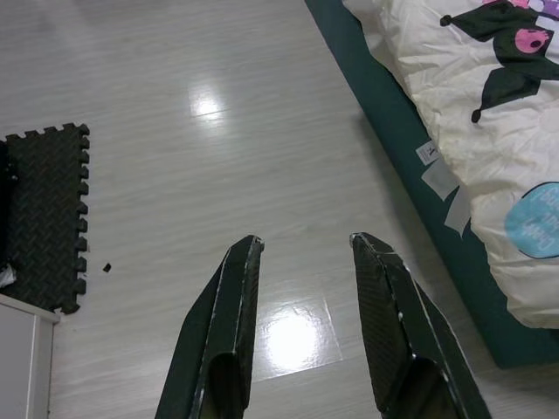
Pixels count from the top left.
the spot at 194,108 to the pale wood floor near 218,158 straight line: 21 cm
viewer distance to the black foam mat near 43,218: 93 cm
closer one (the spot at 417,43, the spot at 191,195): The spot at 417,43
less depth (the spot at 121,243 vs the spot at 227,126): The spot at 121,243
d(the spot at 121,243, the black foam mat near 43,218): 24 cm
the pale wood floor near 218,158 camera distance: 97 cm
shallower of the spot at 194,108 and the spot at 430,321: The spot at 430,321
